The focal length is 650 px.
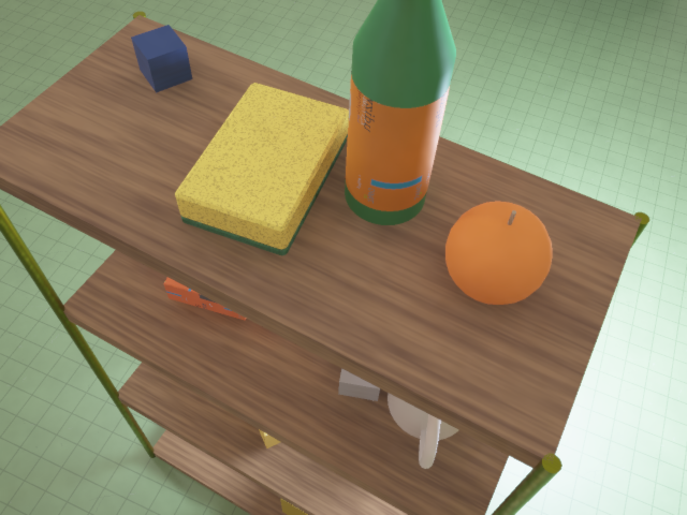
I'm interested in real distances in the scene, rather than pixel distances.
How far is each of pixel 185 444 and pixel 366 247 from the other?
66.8 cm

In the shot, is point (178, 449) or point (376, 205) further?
point (178, 449)

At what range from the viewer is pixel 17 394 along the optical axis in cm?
101.9

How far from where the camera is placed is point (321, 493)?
2.396 ft

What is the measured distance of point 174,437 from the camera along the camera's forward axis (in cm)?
97.1

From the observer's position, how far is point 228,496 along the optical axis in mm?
925

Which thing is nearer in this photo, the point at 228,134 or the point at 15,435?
the point at 228,134

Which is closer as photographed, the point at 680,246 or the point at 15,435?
the point at 15,435

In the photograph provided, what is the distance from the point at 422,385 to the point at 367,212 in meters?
0.12

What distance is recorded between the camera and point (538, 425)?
351 millimetres

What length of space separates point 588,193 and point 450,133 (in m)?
0.31

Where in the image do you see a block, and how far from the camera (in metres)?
(162, 58), 0.471 metres

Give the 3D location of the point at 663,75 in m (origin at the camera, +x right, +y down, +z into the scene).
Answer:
(0.751, -0.426, 1.519)

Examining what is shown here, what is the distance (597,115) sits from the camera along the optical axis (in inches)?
56.41

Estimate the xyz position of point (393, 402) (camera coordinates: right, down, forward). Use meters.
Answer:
(0.042, 0.123, 0.550)

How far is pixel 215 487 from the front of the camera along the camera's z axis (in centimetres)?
93.1

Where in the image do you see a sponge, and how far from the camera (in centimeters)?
[264,168], 41.2 centimeters

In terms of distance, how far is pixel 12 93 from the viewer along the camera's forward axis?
1406mm

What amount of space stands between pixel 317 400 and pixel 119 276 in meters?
0.23
